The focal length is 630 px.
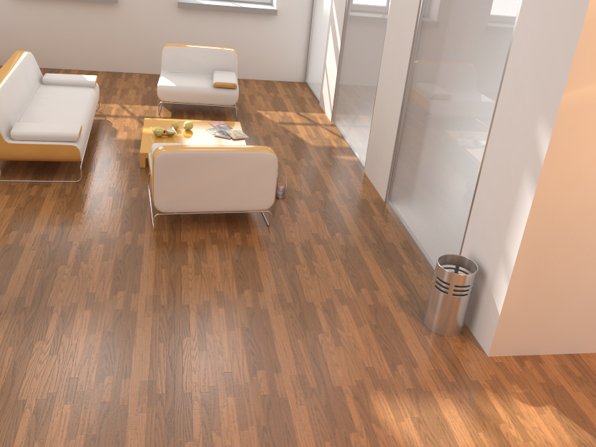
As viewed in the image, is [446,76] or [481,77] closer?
[481,77]

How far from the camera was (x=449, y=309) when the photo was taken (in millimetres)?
3865

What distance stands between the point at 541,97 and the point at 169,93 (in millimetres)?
4764

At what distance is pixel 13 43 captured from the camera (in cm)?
831

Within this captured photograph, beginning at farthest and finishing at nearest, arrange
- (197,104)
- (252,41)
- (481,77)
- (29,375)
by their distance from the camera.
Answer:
(252,41) > (197,104) > (481,77) > (29,375)

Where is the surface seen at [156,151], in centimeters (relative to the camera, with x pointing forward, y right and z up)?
(453, -101, 51)

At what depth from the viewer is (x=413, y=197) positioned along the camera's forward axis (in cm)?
505

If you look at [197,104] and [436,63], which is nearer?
[436,63]

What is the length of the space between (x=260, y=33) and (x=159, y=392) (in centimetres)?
654

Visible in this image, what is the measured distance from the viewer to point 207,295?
4093 millimetres

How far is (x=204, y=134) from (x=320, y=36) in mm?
2826

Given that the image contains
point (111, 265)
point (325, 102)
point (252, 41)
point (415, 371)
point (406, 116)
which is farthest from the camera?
point (252, 41)

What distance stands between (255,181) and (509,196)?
6.35 ft

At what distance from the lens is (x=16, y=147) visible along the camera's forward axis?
517cm

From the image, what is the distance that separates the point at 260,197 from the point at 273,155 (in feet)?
1.14

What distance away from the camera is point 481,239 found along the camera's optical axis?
391 cm

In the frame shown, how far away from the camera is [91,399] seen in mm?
3186

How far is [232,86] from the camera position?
283 inches

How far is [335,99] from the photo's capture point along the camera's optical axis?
7484 millimetres

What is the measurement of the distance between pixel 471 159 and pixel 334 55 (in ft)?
12.6

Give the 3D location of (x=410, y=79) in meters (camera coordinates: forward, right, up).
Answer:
(5.14, 0.91, 1.18)

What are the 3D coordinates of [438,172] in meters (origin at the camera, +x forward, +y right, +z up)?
(4.57, 1.02, 0.37)
